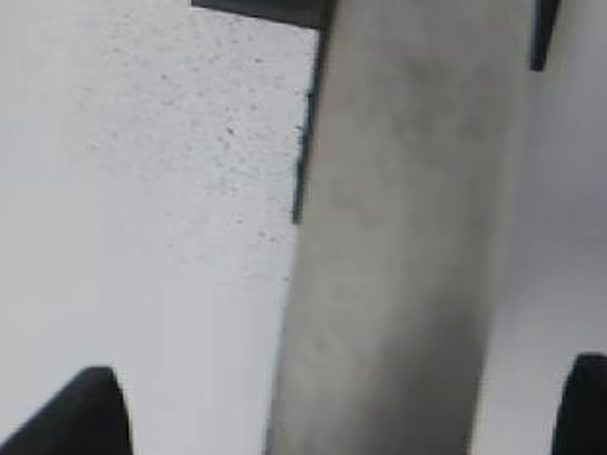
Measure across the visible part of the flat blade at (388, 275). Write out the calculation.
Physical size ≈ 1.6 cm
Endpoints: (296, 261), (486, 290)
Size in pixels = √((486 - 296)² + (290 - 261)²) = 192 px
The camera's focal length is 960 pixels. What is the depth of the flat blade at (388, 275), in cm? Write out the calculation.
Depth = focal length × physical size / size in pixels = 960 × 1.6 / 192 = 8.0 cm
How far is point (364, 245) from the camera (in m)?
0.079
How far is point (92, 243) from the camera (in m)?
0.238
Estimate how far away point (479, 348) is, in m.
0.083
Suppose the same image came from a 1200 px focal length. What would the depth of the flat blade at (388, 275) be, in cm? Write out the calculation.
Depth = focal length × physical size / size in pixels = 1200 × 1.6 / 192 = 10.0 cm
